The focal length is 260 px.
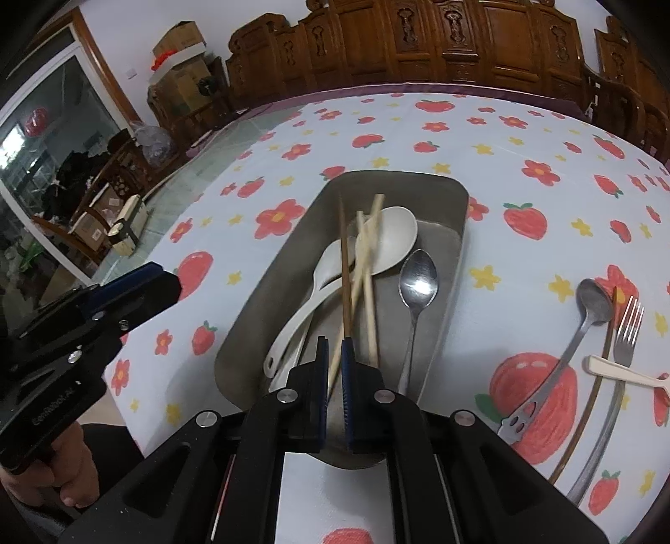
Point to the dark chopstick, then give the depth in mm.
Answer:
(344, 268), 199 mm

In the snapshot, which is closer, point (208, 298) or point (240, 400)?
point (240, 400)

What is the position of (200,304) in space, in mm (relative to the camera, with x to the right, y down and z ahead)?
(-150, 25, 264)

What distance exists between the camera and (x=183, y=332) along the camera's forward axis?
0.247 meters

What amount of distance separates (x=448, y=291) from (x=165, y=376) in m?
0.285

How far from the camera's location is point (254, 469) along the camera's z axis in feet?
0.160

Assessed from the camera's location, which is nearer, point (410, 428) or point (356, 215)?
point (410, 428)

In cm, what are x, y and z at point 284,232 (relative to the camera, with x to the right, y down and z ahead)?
(-5.5, -5.6, 28.5)

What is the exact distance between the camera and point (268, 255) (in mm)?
272

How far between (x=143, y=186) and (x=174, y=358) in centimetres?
133.5

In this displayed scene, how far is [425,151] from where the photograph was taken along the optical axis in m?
0.303

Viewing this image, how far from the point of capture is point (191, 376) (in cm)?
21.2

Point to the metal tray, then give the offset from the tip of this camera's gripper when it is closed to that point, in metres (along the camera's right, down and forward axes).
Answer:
(457, 209), offset (0.099, -0.095, 0.058)

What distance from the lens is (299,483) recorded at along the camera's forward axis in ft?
0.445

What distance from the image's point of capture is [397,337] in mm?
176

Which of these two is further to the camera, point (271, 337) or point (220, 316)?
point (220, 316)

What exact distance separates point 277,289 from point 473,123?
40.7 cm

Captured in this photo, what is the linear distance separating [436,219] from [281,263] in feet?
0.468

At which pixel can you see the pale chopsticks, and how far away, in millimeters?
(367,268), 199 millimeters

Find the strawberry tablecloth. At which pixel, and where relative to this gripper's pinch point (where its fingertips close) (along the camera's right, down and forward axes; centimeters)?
(482, 126), offset (24.1, -29.1, 18.3)

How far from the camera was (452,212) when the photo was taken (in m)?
0.196
